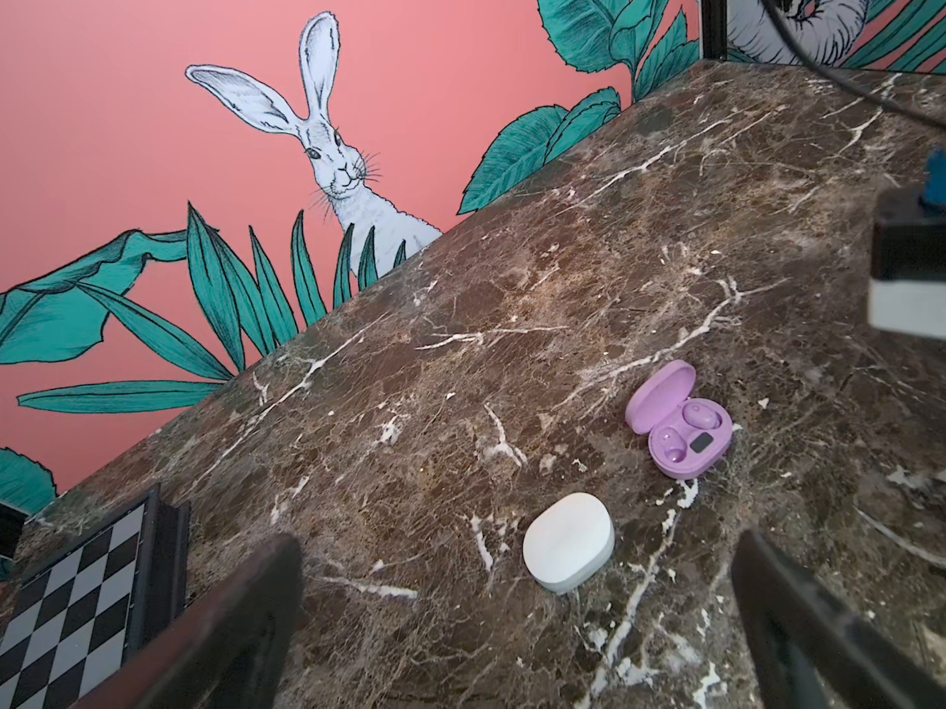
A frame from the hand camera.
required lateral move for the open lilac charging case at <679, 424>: Right
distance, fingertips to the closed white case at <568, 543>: 201mm
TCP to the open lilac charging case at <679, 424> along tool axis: 177mm
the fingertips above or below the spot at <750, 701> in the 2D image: Above
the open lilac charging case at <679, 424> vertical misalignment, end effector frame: Down 120mm
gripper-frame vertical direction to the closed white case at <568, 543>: Down
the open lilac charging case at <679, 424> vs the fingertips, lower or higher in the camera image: Higher
